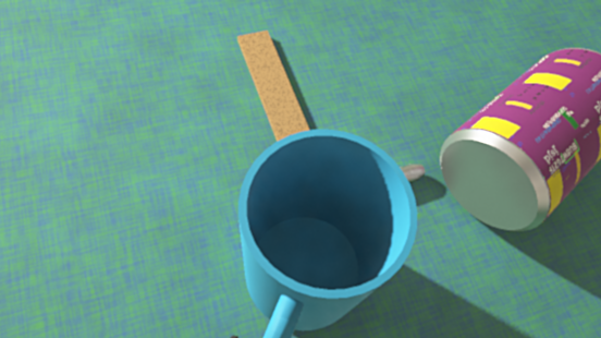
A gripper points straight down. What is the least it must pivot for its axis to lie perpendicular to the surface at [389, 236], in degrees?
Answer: 90°
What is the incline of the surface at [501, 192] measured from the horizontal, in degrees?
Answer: 90°
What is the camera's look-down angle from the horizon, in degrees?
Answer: 63°
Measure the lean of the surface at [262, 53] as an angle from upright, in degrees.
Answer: 90°
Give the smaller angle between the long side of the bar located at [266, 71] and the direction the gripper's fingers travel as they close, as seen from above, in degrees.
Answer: 66°
